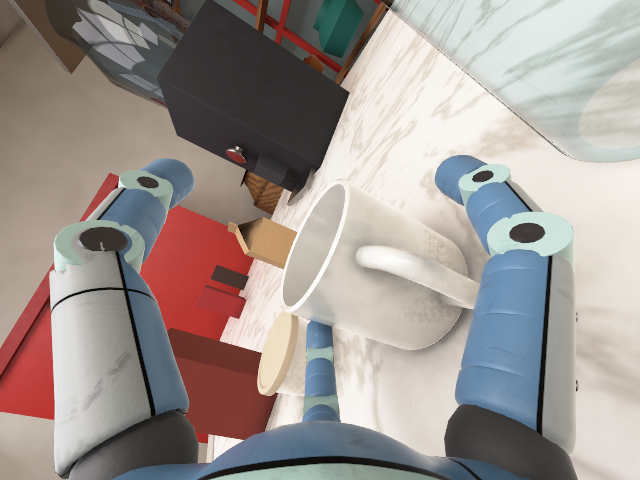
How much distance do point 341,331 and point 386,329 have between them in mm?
133

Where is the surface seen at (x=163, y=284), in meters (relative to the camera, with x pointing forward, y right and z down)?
(1.487, -0.934, 0.265)

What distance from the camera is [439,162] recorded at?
236 millimetres

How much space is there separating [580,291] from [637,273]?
0.02 m

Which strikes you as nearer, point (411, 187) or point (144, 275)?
point (411, 187)

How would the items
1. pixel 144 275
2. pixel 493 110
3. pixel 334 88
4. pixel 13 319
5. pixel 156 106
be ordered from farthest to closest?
pixel 156 106, pixel 13 319, pixel 144 275, pixel 334 88, pixel 493 110

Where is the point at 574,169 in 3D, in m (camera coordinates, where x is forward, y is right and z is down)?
(0.129, 0.132, -0.037)

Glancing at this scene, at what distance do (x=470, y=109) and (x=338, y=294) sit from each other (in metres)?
0.22

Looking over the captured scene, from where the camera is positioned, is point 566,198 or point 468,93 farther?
point 468,93

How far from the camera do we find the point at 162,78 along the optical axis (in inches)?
25.12

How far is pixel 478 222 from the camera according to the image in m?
0.08

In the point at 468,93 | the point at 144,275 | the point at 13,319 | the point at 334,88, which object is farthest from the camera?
the point at 13,319

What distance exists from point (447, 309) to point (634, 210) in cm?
8.8

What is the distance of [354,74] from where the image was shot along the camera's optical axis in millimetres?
917

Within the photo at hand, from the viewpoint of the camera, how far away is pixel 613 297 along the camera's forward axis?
0.10m

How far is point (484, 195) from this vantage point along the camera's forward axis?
0.08m

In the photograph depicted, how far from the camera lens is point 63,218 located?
1937mm

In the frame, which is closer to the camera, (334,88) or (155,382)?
(155,382)

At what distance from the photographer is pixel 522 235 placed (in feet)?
0.21

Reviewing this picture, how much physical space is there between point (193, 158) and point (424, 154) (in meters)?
2.52

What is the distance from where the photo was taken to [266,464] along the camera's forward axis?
2.5 cm

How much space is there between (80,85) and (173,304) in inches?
82.03

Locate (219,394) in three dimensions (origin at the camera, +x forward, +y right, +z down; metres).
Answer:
(0.331, -0.134, 0.205)
